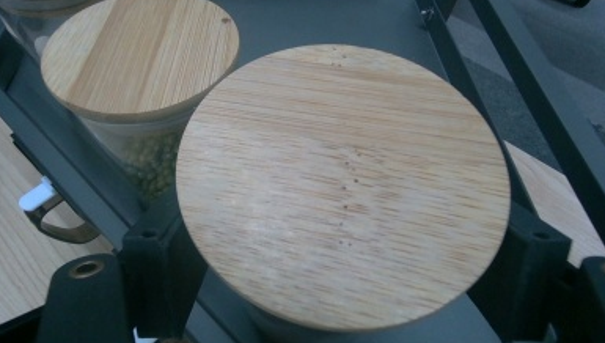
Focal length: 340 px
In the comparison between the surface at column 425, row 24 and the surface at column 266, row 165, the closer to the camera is the surface at column 266, row 165.
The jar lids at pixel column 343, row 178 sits 6 cm from the camera.
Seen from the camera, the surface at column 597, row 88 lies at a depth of 129 cm.
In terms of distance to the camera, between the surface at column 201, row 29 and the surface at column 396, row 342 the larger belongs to the surface at column 396, row 342.
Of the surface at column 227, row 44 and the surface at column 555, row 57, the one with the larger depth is the surface at column 555, row 57.
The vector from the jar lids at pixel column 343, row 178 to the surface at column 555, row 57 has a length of 171 cm.
